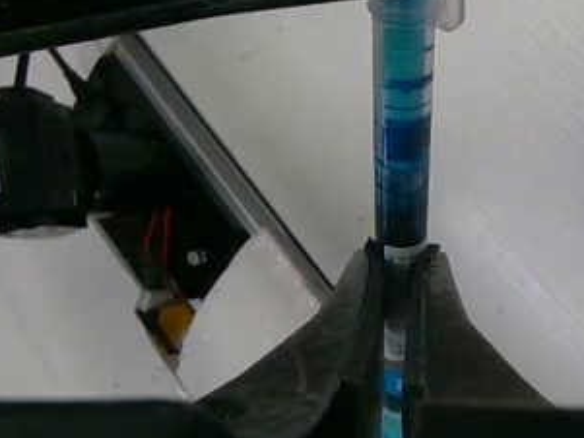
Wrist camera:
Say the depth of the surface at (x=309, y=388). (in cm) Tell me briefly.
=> It's roughly 8.3 cm from the lens.
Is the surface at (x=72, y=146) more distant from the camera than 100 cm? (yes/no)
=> No.
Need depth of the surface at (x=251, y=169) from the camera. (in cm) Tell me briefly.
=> 52.6 cm from the camera.
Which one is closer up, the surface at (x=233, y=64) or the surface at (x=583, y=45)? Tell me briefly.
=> The surface at (x=583, y=45) is nearer.
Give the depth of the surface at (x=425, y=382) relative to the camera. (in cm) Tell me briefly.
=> 8.3 cm.
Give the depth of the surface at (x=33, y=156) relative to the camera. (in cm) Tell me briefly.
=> Estimated at 47.4 cm.
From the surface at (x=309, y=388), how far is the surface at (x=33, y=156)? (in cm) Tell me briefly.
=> Somewhere around 42.3 cm.
